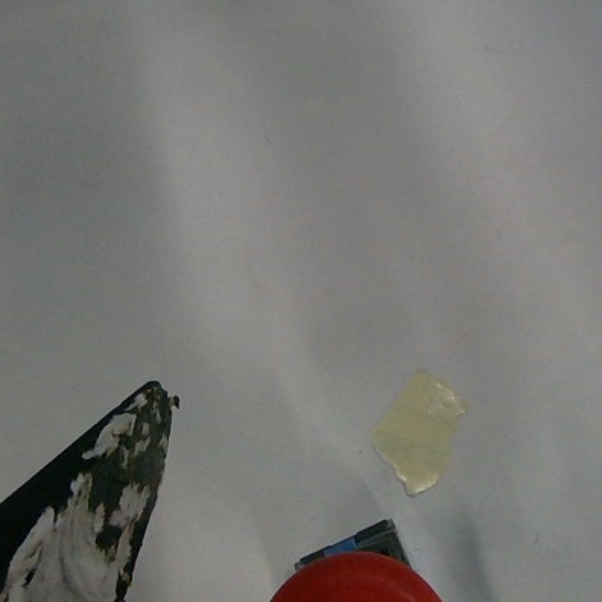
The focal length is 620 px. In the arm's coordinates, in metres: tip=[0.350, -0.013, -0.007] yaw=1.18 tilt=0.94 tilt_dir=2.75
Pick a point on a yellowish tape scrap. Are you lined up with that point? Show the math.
Yellowish tape scrap: at (420, 430)
Spot straight below the gripper: (408, 458)
Offset right in the image ≈ 0.004 m
Offset up in the image ≈ 0.008 m
Image right, in the arm's axes = (cos(yaw), sin(yaw)) = (cos(1.18), sin(1.18)) = (0.381, 0.925)
Image up, in the arm's axes = (-sin(yaw), cos(yaw)) = (-0.925, 0.381)
Move = offset right · image right + offset up · image up = 0.004 · (0.381, 0.925) + 0.008 · (-0.925, 0.381) = (-0.006, 0.007) m
New position = tip + move = (0.350, -0.013) + (-0.006, 0.007) = (0.344, -0.006) m
Length of the move = √((-0.006)² + 0.007²) = 0.009 m
Lined up (within 0.02 m)? 0.009 < 0.02, so yes
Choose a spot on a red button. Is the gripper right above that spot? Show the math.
Red button: at (354, 581)
Spot straight below the gripper: (408, 458)
Offset right in the image ≈ -0.013 m
Offset up in the image ≈ -0.028 m
Image right, in the arm's axes = (cos(yaw), sin(yaw)) = (cos(1.18), sin(1.18)) = (0.381, 0.925)
Image up, in the arm's axes = (-sin(yaw), cos(yaw)) = (-0.925, 0.381)
Move = offset right · image right + offset up · image up = -0.013 · (0.381, 0.925) + (-0.028) · (-0.925, 0.381) = (0.021, -0.023) m
New position = tip + move = (0.350, -0.013) + (0.021, -0.023) = (0.371, -0.036) m
Length of the move = √(0.021² + (-0.023)²) = 0.031 m
Lined up (within 0.02 m)? 0.031 ≥ 0.02, so no
